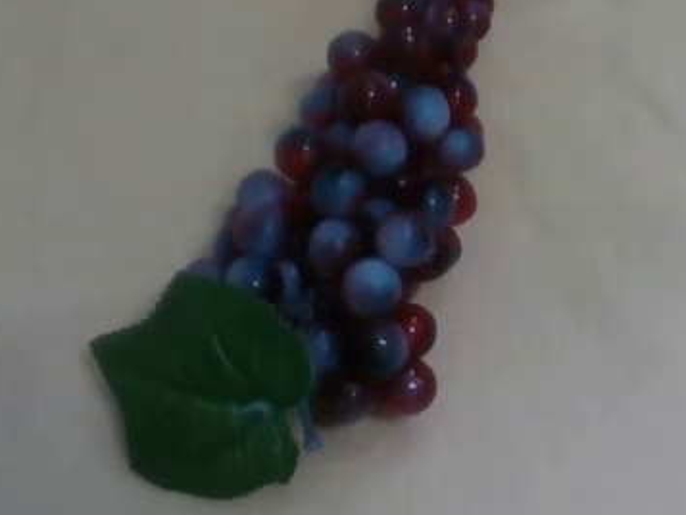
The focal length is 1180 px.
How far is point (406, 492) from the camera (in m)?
0.365
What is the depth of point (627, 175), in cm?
43.2
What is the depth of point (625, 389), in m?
0.385
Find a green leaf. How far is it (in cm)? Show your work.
Location: (204, 387)
Edge pixels: (174, 277), (247, 492)
Apparent size = √((247 - 174)² + (492 - 277)²) = 227 px
Actual size ≈ 7.0 cm
Depth = focal length × actual size / apparent size = 1180 × 7.0 / 227 = 36.4 cm
